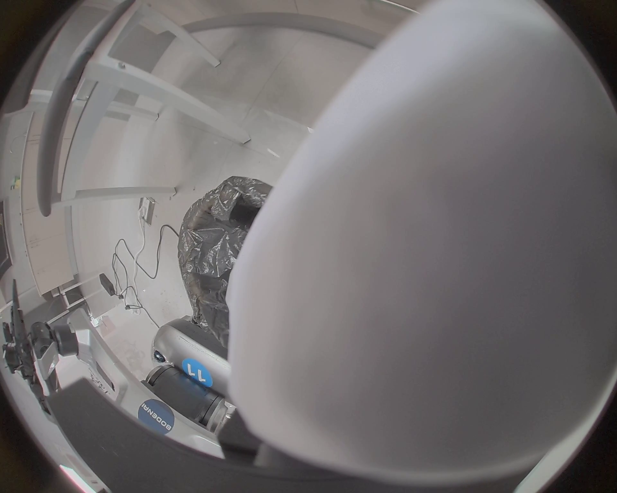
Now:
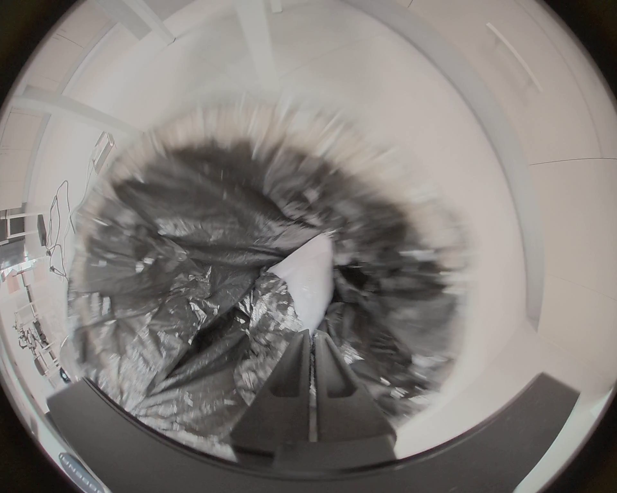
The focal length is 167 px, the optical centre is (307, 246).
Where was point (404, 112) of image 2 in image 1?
[333, 100]
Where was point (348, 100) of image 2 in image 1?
[291, 115]
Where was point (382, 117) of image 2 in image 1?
[318, 114]
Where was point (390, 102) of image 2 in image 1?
[321, 99]
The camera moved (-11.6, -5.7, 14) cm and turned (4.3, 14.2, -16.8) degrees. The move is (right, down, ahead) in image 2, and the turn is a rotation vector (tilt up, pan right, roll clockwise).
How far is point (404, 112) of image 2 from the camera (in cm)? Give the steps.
Match in image 1: (333, 100)
Lens distortion: too large to triangulate
Estimated depth ≈ 25.1 cm
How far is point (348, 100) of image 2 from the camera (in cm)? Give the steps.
Match in image 1: (291, 115)
Lens distortion: too large to triangulate
Estimated depth ≈ 24.6 cm
